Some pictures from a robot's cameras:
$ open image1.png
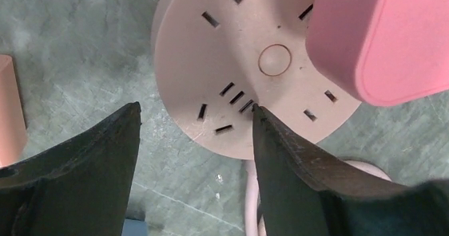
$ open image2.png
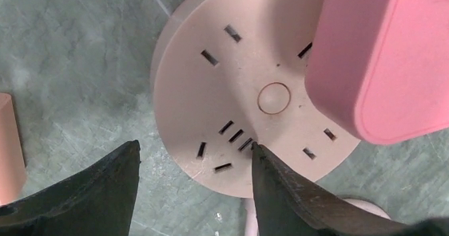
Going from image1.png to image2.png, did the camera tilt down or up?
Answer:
up
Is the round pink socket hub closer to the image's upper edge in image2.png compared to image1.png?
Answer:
no
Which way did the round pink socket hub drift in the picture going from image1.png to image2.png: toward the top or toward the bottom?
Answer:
toward the bottom
